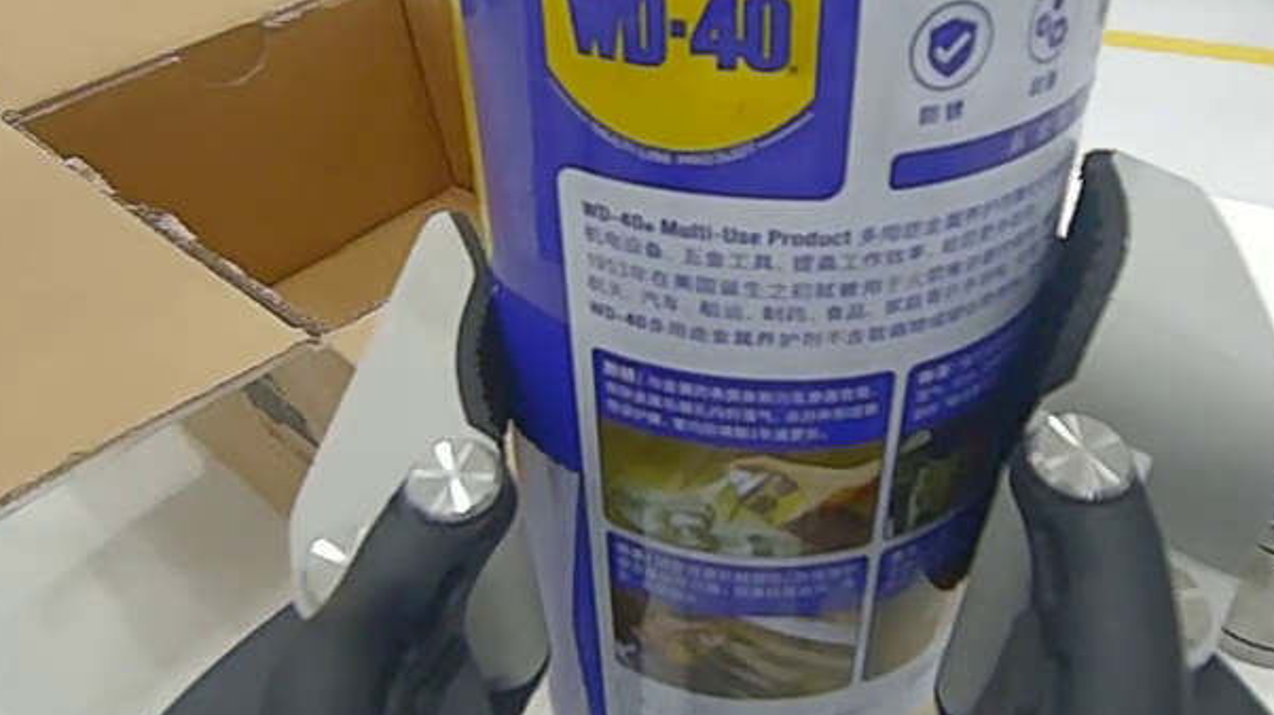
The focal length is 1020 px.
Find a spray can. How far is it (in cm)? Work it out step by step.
Position in the image: (769, 337)
Edge pixels: (464, 53), (1099, 53)
Span in pixels = 1099 - 464 = 635 px
Physical span ≈ 5.6 cm
Depth = focal length · physical span / span in pixels = 1020 · 5.6 / 635 = 9.0 cm
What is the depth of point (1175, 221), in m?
0.10
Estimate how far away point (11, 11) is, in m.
0.52
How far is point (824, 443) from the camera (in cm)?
9.7
